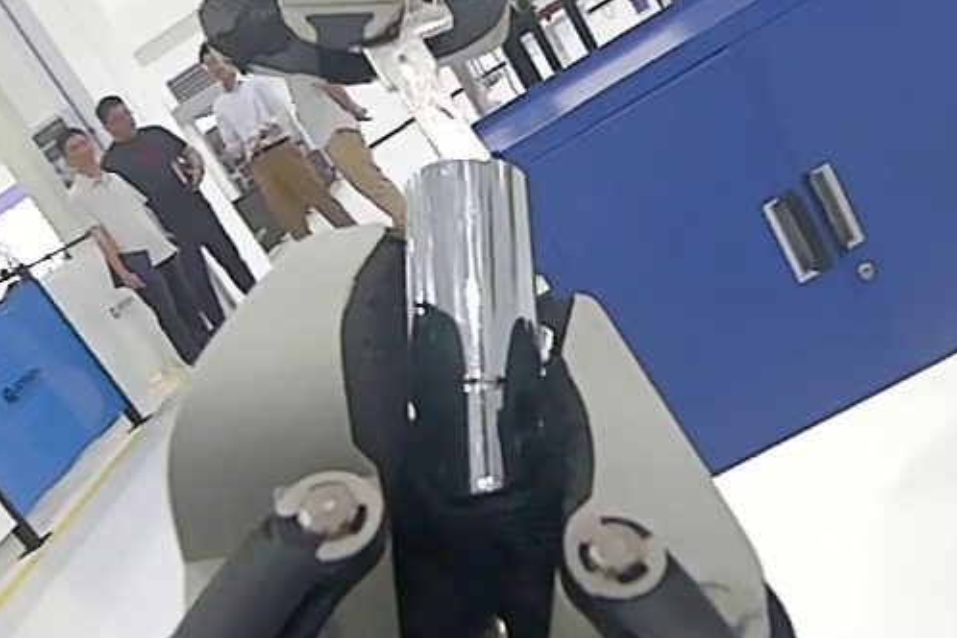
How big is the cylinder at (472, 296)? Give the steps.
Actual span ≈ 4.5 cm
Edges: (469, 160), (477, 494)
Span in the image = sqrt((477 - 469)^2 + (494 - 160)^2) = 334 px
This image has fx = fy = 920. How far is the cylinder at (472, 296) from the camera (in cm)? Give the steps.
Depth = focal length * actual span / span in the image = 920 * 4.5 / 334 = 12.4 cm
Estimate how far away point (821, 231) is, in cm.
111.7
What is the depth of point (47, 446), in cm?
471.4
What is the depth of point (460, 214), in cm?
12.5
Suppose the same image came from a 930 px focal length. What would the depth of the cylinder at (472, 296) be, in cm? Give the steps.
Depth = focal length * actual span / span in the image = 930 * 4.5 / 334 = 12.5 cm
